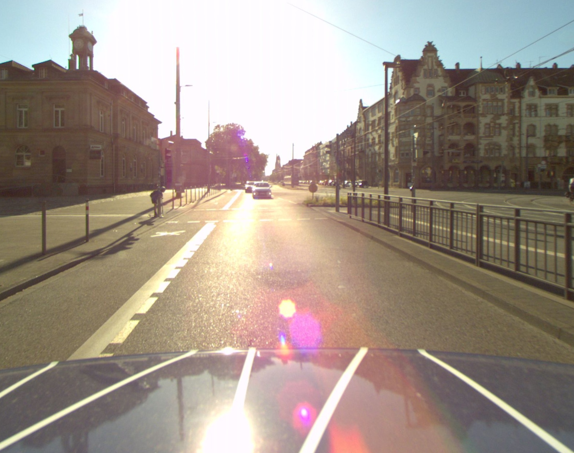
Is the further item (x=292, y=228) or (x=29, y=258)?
(x=292, y=228)

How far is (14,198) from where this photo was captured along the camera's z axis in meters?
24.3

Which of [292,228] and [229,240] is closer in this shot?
[229,240]

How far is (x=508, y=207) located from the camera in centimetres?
2075

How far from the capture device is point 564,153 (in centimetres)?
6125

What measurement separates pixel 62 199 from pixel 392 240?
81.7ft

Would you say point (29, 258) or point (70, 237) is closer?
point (29, 258)

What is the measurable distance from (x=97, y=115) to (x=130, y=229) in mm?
23845

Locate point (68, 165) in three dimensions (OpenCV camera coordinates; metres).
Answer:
(-19.46, -5.29, 26.80)

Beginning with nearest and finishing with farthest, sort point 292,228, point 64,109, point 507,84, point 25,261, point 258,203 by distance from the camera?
point 25,261 < point 292,228 < point 258,203 < point 64,109 < point 507,84

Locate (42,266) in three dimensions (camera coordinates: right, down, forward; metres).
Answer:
(-4.82, 0.78, 6.14)

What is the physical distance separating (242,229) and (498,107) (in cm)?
6200

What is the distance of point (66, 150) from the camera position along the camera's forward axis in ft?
87.4

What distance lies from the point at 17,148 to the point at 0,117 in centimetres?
304

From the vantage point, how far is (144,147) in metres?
39.4

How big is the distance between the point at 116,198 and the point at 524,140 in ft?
215

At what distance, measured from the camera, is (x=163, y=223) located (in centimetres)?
1254

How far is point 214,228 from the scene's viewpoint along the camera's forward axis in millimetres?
11284

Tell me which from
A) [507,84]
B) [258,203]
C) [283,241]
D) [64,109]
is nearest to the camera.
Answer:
[283,241]

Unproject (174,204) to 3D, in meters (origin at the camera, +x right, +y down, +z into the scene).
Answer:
(-7.64, -1.47, 21.21)

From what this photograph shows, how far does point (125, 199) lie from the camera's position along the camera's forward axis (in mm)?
24192

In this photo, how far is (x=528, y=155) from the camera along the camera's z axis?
168 ft

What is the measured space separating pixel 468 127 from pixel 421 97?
32.6 feet
